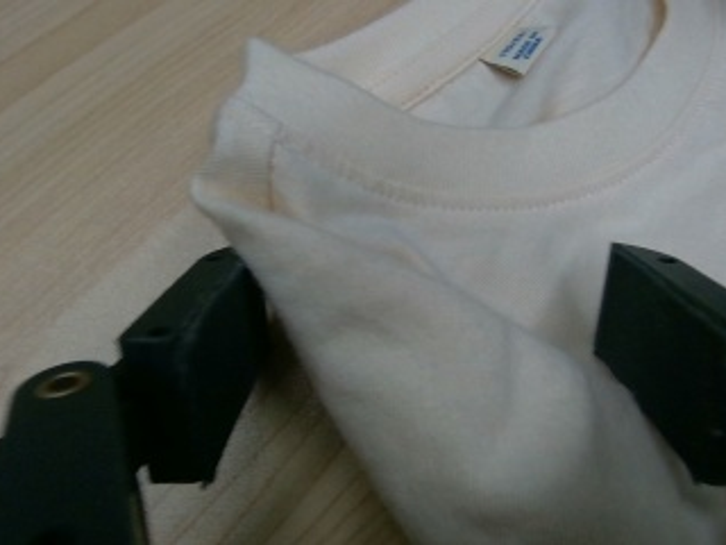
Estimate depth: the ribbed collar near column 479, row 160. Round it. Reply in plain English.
The estimated depth of the ribbed collar near column 479, row 160 from the camera is 10 centimetres.
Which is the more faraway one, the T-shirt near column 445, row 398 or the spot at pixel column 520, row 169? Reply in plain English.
Between the spot at pixel column 520, row 169 and the T-shirt near column 445, row 398, the one that lies farther from the camera is the spot at pixel column 520, row 169.
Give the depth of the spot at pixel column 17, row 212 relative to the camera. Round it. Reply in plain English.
The spot at pixel column 17, row 212 lies at roughly 12 centimetres from the camera.
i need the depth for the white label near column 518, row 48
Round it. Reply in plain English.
The depth of the white label near column 518, row 48 is 13 centimetres.
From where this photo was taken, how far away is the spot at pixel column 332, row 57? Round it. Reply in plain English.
The picture puts the spot at pixel column 332, row 57 at a depth of 13 centimetres.
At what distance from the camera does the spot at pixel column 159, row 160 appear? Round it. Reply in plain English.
The spot at pixel column 159, row 160 has a depth from the camera of 12 centimetres.
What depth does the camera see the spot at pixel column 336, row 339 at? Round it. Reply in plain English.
From the lens, the spot at pixel column 336, row 339 is about 9 centimetres away.
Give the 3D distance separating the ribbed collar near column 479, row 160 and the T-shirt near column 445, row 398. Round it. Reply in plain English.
The distance from the ribbed collar near column 479, row 160 to the T-shirt near column 445, row 398 is 5 centimetres.
